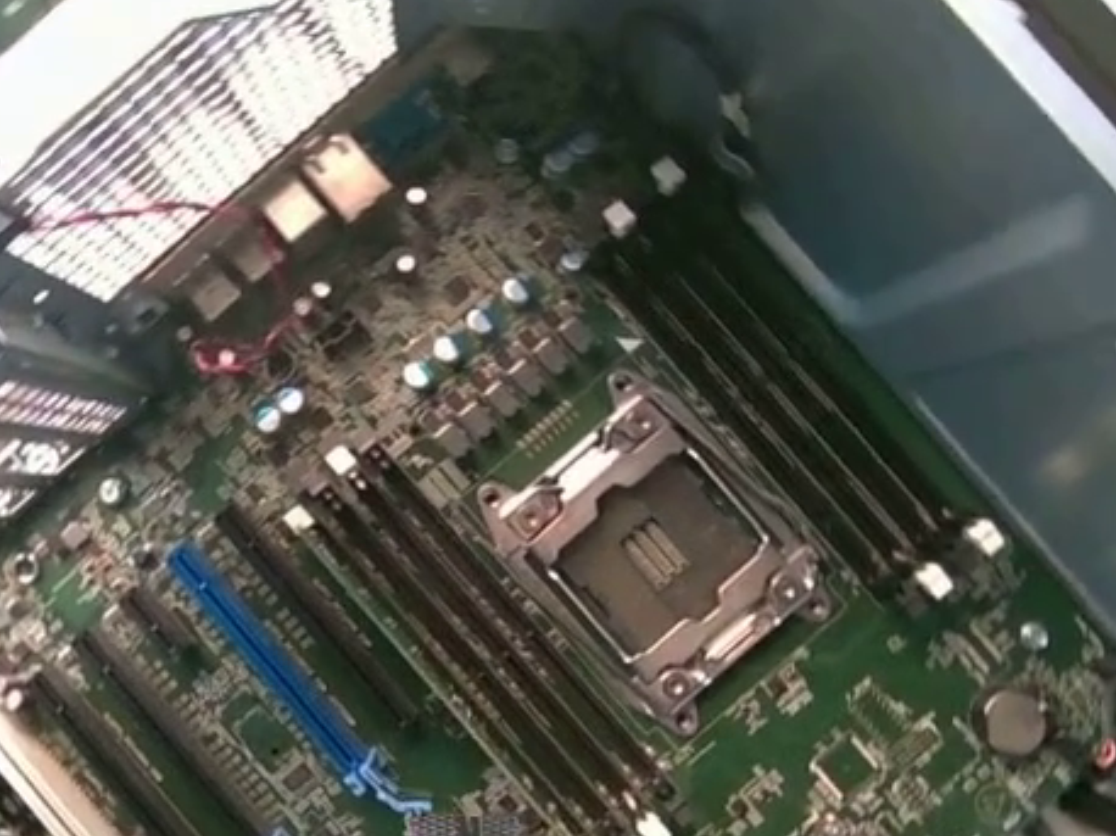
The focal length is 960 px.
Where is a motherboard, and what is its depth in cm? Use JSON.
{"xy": [525, 513], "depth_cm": 30.5}
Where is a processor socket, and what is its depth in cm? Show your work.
Position in the image: (649, 537)
Edge pixels: (569, 454), (753, 645)
Span in pixels = sqrt((753 - 569)^2 + (645 - 454)^2) = 265 px
Actual span: about 8.4 cm
Distance from the camera = focal length * actual span / span in pixels = 960 * 8.4 / 265 = 30.4 cm
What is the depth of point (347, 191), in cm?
28.7
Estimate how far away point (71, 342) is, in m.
0.259
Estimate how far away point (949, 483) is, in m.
0.306
